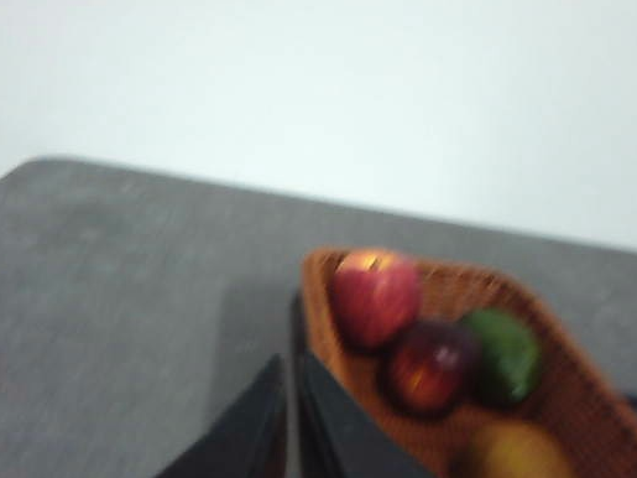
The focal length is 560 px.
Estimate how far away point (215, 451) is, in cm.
8.3
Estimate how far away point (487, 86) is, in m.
0.706
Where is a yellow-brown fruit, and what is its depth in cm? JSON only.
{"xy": [517, 477], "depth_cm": 27.8}
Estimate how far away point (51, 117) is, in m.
0.703
